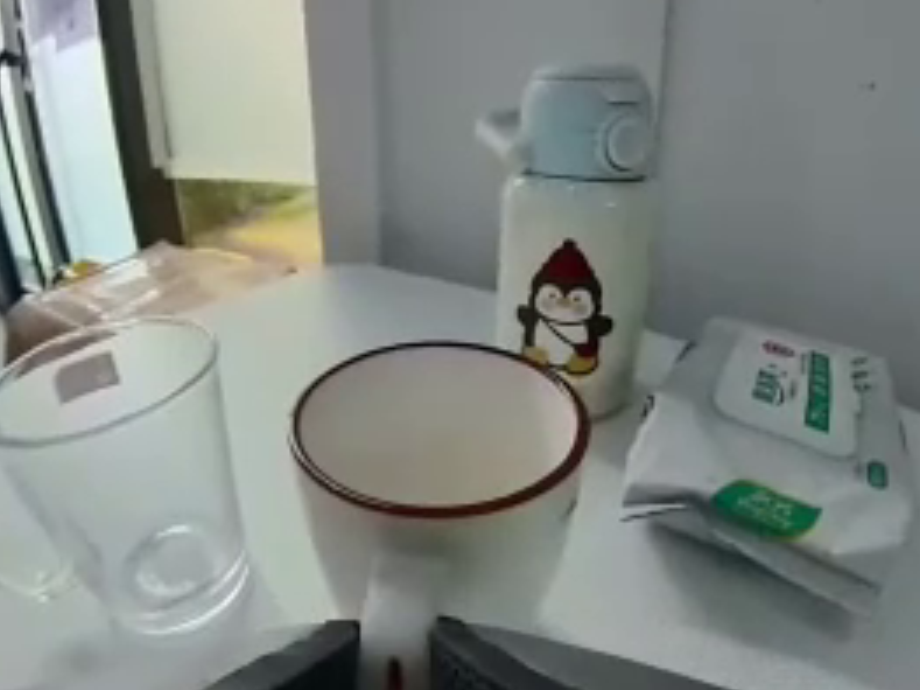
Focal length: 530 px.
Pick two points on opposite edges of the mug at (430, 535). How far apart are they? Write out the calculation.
Physical size ~ 6.3 cm
Opposite edges: (324, 565), (576, 494)
Size in pixels = sqrt((576 - 324)**2 + (565 - 494)**2) = 262 px
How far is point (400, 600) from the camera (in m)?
0.109
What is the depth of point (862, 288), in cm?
32.8
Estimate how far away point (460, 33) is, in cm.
44.5
